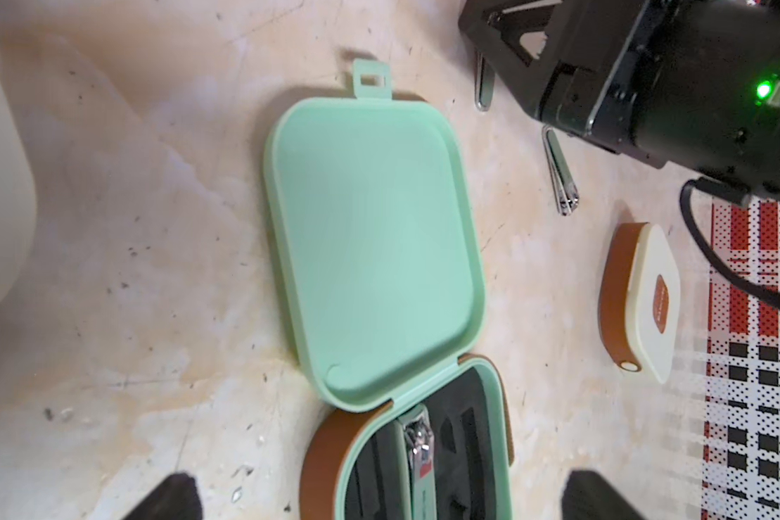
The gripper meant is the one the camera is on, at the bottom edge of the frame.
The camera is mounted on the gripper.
the closed cream case at pixel column 641, row 301 separation from fingertips (inches): 12.9
